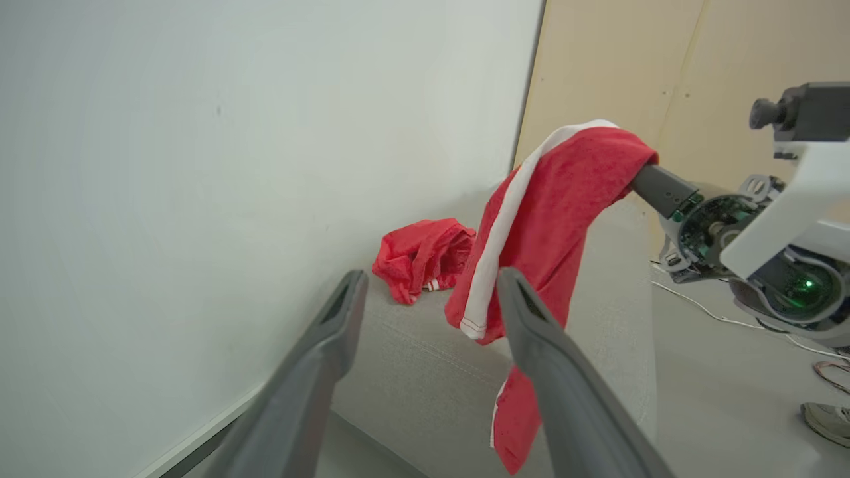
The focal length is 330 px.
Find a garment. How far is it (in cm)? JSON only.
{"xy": [423, 254], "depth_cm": 50.4}
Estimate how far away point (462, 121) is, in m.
1.09
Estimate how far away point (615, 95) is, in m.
1.24
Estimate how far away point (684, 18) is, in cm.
103.8
